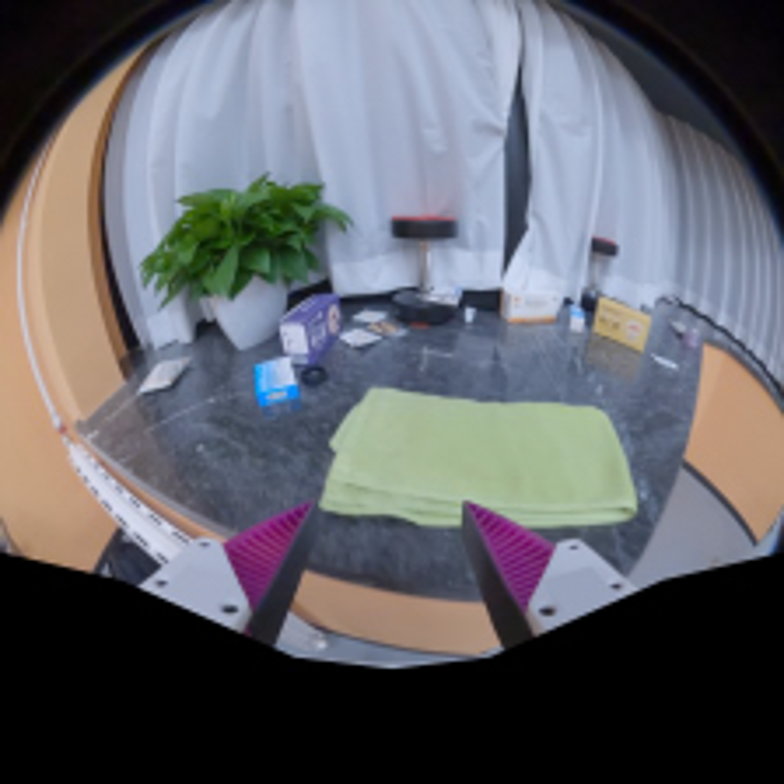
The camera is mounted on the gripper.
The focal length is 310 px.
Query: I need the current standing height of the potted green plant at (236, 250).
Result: 36.4 cm
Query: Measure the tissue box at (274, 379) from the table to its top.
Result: 2.6 cm
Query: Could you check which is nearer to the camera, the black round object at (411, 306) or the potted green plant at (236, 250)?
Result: the potted green plant
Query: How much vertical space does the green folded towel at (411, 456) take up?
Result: 2.9 cm
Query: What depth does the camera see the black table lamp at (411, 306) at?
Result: 72.5 cm
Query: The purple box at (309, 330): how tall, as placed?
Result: 9.3 cm
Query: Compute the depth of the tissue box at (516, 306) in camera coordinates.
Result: 74.4 cm
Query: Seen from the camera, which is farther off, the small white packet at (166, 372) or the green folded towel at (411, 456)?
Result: the small white packet
